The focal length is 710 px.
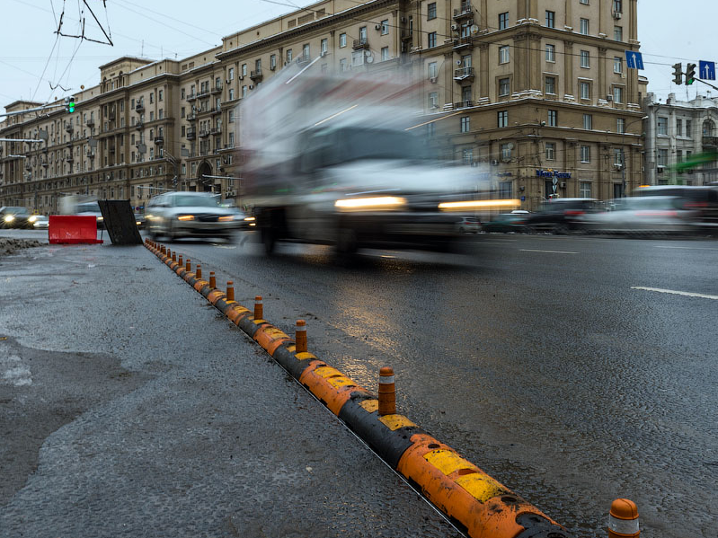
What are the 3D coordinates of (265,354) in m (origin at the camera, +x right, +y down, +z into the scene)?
(-0.62, 0.57, 4.73)

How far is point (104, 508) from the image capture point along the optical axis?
2.33 meters

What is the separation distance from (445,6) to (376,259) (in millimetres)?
50131

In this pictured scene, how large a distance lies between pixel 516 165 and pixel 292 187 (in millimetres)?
43692

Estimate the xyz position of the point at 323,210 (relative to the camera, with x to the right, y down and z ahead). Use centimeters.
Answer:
(-57, -92, 1121)

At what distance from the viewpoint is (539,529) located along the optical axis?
1.97 meters

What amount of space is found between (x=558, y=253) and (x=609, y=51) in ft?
164

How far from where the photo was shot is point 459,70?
57009 mm

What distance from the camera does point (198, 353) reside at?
481cm

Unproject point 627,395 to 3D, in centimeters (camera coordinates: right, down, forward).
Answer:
(134, 63, 353)

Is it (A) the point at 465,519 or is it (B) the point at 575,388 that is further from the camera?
(B) the point at 575,388

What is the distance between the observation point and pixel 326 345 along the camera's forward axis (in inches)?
197

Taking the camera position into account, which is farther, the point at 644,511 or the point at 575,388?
the point at 575,388

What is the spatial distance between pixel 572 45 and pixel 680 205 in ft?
117

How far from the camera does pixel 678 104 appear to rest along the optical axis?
230 feet

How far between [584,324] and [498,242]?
14.9m

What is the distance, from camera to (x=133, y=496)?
2423 mm

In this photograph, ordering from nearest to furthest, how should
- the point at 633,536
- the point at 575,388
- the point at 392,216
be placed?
1. the point at 633,536
2. the point at 575,388
3. the point at 392,216

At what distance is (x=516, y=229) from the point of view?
35245 mm

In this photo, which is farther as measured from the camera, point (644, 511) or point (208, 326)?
point (208, 326)

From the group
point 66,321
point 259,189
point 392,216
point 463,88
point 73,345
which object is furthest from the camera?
point 463,88

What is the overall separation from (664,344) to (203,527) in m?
3.60

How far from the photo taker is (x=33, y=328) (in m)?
5.90
